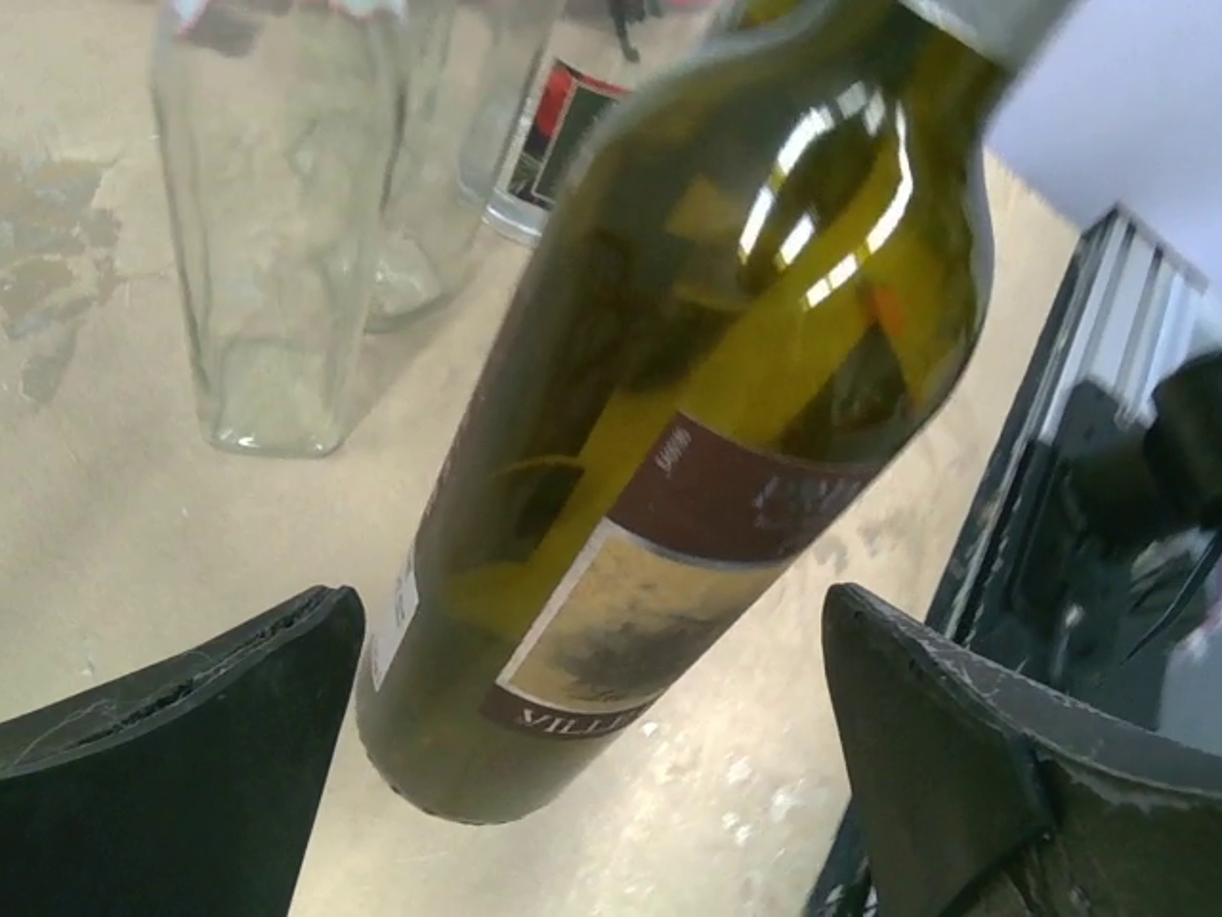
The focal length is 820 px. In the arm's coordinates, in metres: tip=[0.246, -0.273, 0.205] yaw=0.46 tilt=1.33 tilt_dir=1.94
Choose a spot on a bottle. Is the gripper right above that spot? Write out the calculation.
Bottle: at (739, 335)
Where the gripper would land: (587, 605)
Gap right in the image: about 0.005 m
Gap up in the image: about 0.023 m
Image right, in the arm's axes = (cos(yaw), sin(yaw)) = (cos(0.46), sin(0.46)) = (0.896, 0.444)
Image up, in the arm's axes = (-sin(yaw), cos(yaw)) = (-0.444, 0.896)
Move = gap right * image right + gap up * image up = 0.005 * (0.896, 0.444) + 0.023 * (-0.444, 0.896) = (-0.006, 0.023) m
Goal = tip + move = (0.246, -0.273) + (-0.006, 0.023) = (0.240, -0.250) m
Length of the move = sqrt((-0.006)^2 + 0.023^2) = 0.024 m
Lined up (within 0.02 m)? 0.024 >= 0.02, so no
